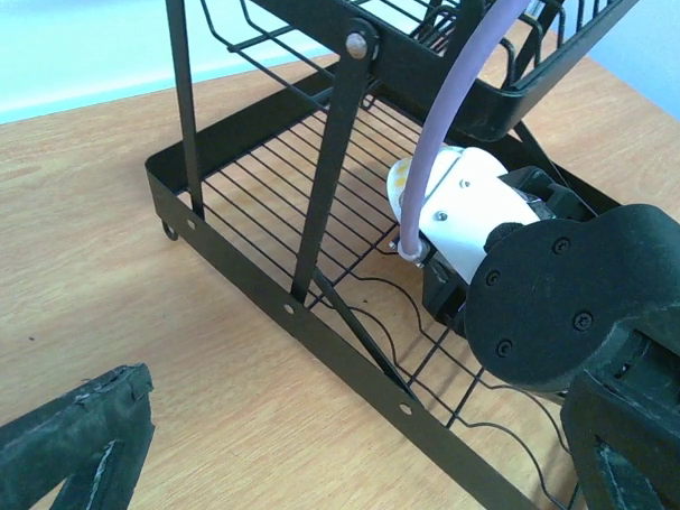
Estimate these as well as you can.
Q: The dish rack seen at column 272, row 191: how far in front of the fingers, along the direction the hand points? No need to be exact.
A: About 32 centimeters.
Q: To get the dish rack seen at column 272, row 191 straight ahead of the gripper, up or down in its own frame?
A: Down.
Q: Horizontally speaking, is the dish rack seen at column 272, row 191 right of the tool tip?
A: No.
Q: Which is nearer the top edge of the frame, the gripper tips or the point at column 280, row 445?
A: The gripper tips.
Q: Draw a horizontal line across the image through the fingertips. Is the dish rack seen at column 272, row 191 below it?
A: No.
